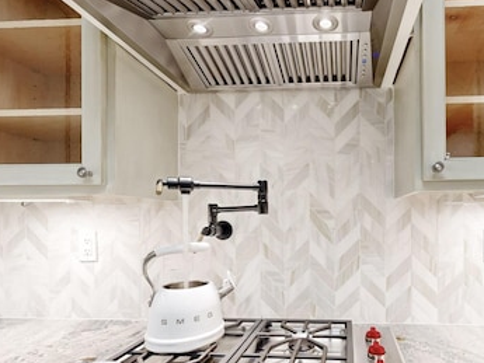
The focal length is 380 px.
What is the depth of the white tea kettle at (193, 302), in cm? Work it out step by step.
Endpoints: (188, 243), (188, 353)
True span ≈ 26.3 cm
Span in the image = 353 − 243 = 110 px
Distance from the camera = focal length × true span / span in the image = 380 × 26.3 / 110 = 90.9 cm
